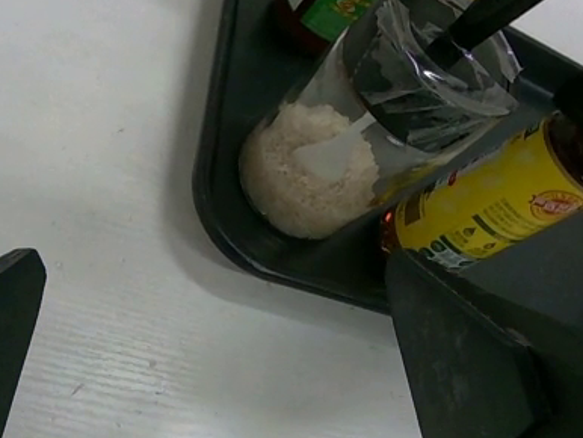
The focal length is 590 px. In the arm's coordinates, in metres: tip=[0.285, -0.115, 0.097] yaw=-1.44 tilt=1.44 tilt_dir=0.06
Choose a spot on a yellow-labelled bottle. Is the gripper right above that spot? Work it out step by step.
Yellow-labelled bottle: at (552, 169)
Spot straight below the gripper: (109, 350)
Gap right in the image ≈ 0.131 m
Gap up in the image ≈ 0.058 m
Image right, in the arm's axes = (cos(yaw), sin(yaw)) = (cos(-1.44), sin(-1.44)) = (0.130, -0.991)
Image up, in the arm's axes = (-sin(yaw), cos(yaw)) = (0.991, 0.130)
Move = gap right * image right + gap up * image up = 0.131 * (0.130, -0.991) + 0.058 * (0.991, 0.130) = (0.075, -0.122) m
Goal = tip + move = (0.285, -0.115) + (0.075, -0.122) = (0.360, -0.237) m
Length of the move = sqrt(0.075^2 + (-0.122)^2) = 0.143 m
Lined up (within 0.02 m)? 0.143 >= 0.02, so no
